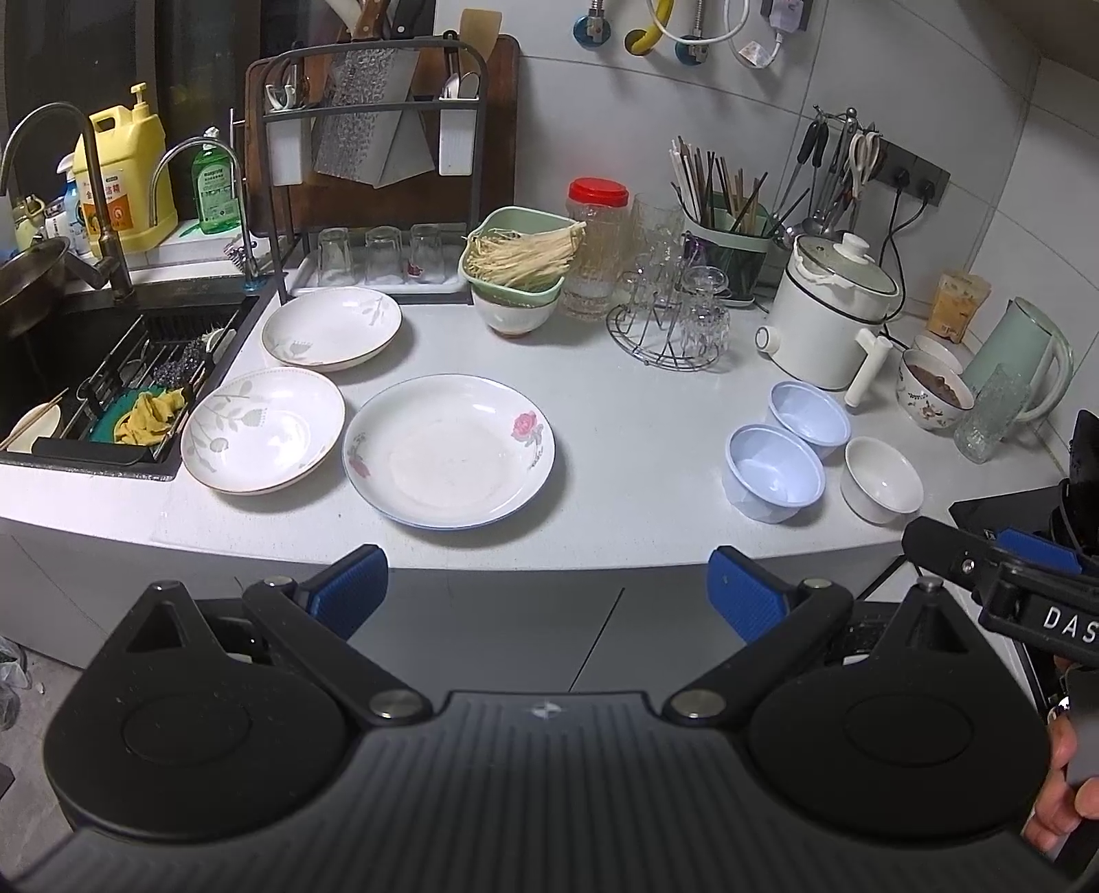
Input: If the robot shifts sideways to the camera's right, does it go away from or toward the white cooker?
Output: Toward.
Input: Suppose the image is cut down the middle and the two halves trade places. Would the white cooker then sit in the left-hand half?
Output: Yes.
